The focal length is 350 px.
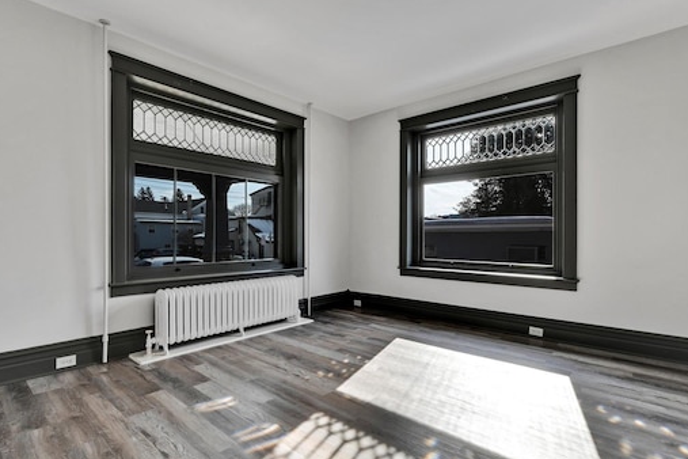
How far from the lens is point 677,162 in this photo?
3.06 metres

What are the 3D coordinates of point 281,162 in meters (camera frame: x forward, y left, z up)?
(4.72, 0.84, 0.90)

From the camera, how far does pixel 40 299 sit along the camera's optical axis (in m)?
2.69

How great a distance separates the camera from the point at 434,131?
4.80 metres

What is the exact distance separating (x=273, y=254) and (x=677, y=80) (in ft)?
14.5

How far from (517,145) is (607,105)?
34.8 inches

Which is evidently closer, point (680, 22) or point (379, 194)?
point (680, 22)

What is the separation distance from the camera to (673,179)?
3.08 m

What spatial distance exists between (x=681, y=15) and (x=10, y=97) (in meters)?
5.28

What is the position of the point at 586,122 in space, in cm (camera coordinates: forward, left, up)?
(352, -239, 105)

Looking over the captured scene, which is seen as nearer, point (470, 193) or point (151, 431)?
point (151, 431)

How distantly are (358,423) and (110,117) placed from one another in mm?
3163

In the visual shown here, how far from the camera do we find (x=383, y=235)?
510cm

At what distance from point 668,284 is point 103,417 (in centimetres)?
442

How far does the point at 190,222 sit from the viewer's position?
373cm

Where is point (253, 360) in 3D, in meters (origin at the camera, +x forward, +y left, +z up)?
(3.08, 0.80, -1.15)

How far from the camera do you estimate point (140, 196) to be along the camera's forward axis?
11.1 feet

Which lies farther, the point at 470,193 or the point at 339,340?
the point at 470,193

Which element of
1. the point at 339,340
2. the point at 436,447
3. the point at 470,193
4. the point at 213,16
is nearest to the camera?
the point at 436,447

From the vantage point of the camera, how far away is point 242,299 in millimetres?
3778

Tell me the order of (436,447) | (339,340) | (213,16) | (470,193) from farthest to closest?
(470,193) → (339,340) → (213,16) → (436,447)

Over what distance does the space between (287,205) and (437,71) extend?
7.98 ft

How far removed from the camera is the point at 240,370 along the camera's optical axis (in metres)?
2.86
